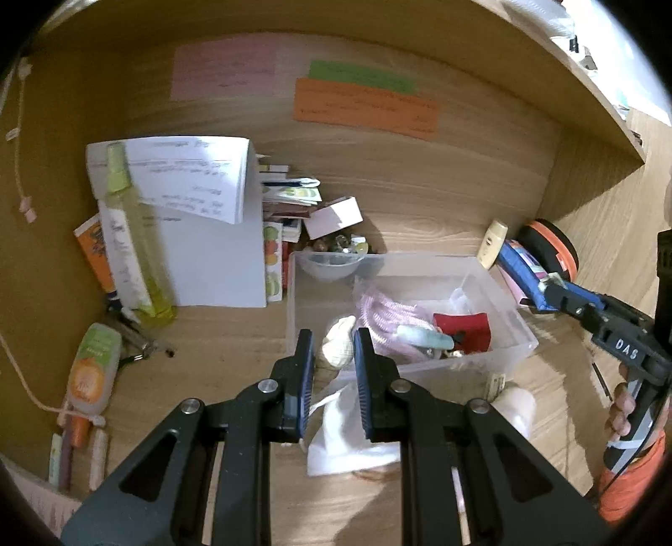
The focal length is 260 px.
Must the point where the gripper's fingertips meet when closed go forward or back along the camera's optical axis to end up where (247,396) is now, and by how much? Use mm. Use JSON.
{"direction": "back", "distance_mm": 61}

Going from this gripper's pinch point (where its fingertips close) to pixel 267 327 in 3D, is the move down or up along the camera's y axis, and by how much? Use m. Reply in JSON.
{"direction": "down", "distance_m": 0.031}

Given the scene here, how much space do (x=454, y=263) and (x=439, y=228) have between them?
0.422 feet

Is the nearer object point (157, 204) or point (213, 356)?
point (157, 204)

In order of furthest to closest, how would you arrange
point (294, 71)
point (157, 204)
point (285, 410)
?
1. point (294, 71)
2. point (157, 204)
3. point (285, 410)

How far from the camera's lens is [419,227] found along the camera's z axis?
1.416 ft

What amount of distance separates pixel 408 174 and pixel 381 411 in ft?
1.221

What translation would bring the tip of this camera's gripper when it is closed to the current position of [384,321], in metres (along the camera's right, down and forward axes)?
(0.049, 0.015, 0.120)

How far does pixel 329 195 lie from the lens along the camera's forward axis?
37.5 cm

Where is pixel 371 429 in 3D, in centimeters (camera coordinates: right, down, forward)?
(1.0, 4.5, 6.4)

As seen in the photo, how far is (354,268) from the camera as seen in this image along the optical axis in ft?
1.043

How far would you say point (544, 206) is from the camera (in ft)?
1.355

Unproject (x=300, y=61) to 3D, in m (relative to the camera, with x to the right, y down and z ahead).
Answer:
(-0.046, -0.271, 0.250)

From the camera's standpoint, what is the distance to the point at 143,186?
18.2 centimetres

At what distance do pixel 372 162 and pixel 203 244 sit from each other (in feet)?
0.842

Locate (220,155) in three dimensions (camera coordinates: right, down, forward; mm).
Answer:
(-86, -87, 165)

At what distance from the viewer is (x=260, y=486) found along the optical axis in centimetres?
4.0

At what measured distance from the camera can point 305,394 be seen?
7.8 centimetres

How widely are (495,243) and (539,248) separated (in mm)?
95

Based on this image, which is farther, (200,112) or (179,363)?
(200,112)

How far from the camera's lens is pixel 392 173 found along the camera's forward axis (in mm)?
368

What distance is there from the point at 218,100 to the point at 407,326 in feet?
1.198

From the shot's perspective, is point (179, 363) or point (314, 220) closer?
point (179, 363)

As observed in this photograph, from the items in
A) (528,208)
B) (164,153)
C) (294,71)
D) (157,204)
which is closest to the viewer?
(164,153)

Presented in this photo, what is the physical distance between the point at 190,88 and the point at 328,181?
0.248 m

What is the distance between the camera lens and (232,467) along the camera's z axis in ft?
0.140

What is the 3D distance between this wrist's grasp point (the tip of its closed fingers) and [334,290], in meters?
0.215
